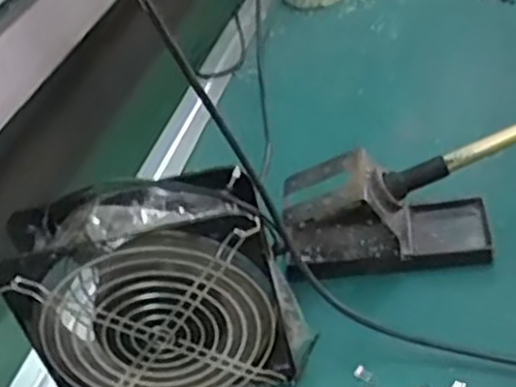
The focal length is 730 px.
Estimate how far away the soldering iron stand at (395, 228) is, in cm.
56.0
